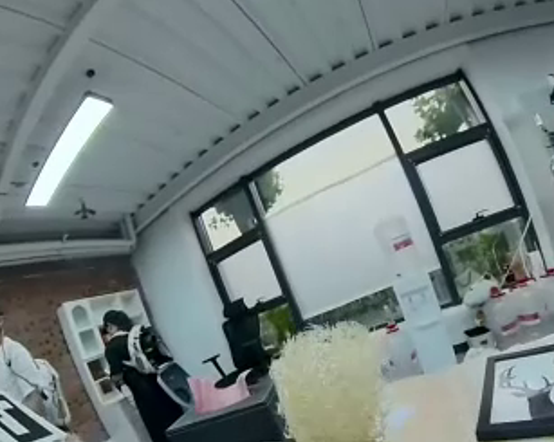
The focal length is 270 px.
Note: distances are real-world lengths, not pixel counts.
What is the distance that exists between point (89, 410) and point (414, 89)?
4938mm

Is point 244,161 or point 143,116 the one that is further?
point 244,161

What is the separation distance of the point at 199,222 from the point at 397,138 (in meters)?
2.62

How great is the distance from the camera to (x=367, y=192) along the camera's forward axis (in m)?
2.76

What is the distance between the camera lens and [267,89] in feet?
8.77

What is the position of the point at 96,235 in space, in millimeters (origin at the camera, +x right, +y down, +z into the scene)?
(-2385, 68, 3462)

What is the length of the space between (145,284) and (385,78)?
3921 millimetres

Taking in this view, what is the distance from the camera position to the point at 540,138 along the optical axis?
5.084ft

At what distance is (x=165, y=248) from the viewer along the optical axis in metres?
3.70

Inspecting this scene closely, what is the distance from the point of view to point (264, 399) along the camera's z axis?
370 millimetres

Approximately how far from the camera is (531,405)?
0.587ft

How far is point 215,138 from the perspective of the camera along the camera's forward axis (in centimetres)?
311.4

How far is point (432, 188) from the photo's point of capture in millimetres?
2480

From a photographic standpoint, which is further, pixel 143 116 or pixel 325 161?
pixel 325 161

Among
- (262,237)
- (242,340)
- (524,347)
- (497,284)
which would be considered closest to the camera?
(524,347)

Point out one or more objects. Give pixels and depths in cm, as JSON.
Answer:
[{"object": "scrubber", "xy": [327, 405], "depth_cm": 7.1}]

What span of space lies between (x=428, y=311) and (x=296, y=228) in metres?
1.69

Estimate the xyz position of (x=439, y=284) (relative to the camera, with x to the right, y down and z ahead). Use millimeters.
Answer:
(1585, 549, 2321)
